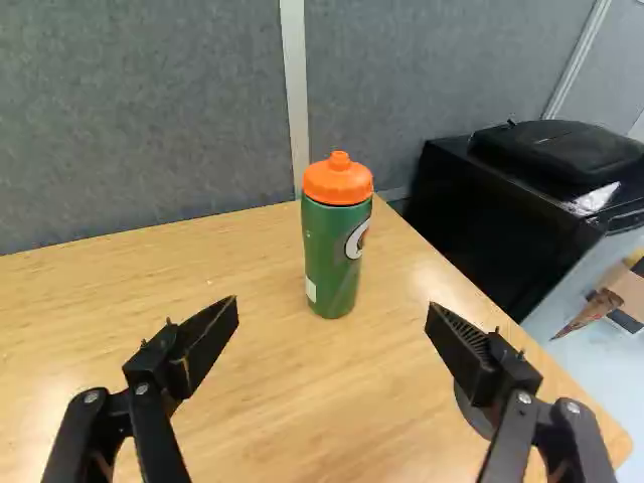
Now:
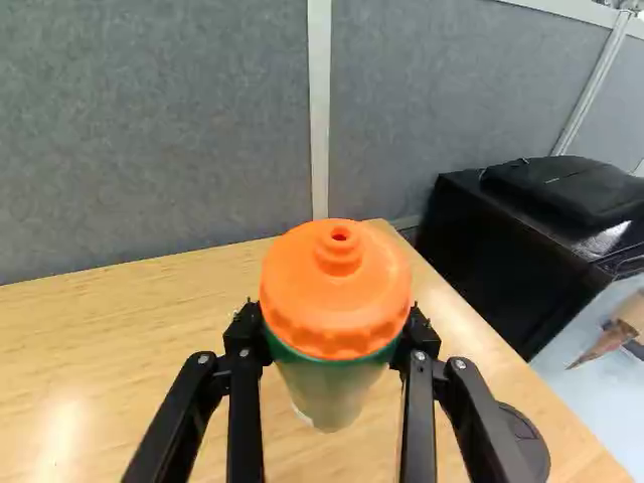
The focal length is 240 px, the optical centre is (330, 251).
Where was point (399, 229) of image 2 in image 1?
[388, 201]
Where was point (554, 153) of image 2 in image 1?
[543, 121]
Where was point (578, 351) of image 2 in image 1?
[562, 322]
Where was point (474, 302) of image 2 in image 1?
[462, 272]
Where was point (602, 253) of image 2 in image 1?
[592, 210]
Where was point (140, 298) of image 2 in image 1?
[104, 273]
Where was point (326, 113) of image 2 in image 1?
[302, 67]
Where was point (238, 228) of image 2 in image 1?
[214, 200]
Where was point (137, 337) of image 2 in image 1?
[100, 312]
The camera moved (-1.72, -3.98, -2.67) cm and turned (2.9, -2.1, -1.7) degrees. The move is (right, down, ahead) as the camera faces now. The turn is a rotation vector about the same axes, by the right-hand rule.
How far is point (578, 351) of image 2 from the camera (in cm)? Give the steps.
Same point in image 1: (562, 322)
Lens distortion: too large to triangulate
Depth by eye ≈ 73.1 cm
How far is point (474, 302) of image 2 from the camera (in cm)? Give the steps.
Same point in image 1: (462, 272)
Lens distortion: small
With the camera's turn undone = (462, 272) rotated by (-2.9, 2.1, 1.7) degrees = (474, 289)
Disparity in y = 289 − 302 = -13 px
Pixels from centre = 289 − 251 = 38 px
Depth = (focal length × move down − pixels from centre × move ahead) ÷ disparity = (240 × (-3.98) − 38 × (-2.67)) ÷ (-13) = (-955.2 − (-101.46)) ÷ (-13) = -853.74 ÷ (-13) = 65.7 cm
